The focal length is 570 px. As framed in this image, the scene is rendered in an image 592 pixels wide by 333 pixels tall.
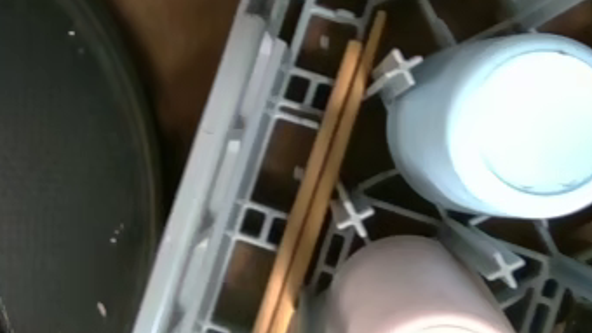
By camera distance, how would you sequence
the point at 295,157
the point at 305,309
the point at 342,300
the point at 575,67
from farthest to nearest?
1. the point at 295,157
2. the point at 305,309
3. the point at 342,300
4. the point at 575,67

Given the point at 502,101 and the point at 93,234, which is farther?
the point at 93,234

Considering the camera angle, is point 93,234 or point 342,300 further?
point 93,234

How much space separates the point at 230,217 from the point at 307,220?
0.118ft

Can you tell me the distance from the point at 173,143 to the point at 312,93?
7.7cm

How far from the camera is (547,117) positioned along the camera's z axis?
0.174 meters

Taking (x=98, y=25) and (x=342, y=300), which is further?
(x=98, y=25)

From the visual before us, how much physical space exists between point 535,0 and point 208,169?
15.2cm

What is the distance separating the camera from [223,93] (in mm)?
187

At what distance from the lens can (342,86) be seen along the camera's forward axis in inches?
10.33

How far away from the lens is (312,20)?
0.275m

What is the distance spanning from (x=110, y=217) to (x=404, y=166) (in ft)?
0.506

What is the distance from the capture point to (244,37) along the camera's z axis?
18.6cm

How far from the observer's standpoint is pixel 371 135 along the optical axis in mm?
278

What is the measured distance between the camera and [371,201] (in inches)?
10.55

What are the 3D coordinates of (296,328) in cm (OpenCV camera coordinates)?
(0.0, 7.8, 28.2)

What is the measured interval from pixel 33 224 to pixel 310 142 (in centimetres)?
15.1

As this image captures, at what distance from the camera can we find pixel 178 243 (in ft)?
0.624

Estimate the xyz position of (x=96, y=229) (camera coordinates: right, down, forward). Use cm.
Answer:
(-10.3, 3.2, 29.2)

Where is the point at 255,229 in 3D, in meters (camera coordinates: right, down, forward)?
(-0.020, 0.030, 0.279)

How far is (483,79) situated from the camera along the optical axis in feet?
0.575

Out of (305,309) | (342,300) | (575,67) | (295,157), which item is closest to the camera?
(575,67)

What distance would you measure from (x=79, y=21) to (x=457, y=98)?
7.94 inches
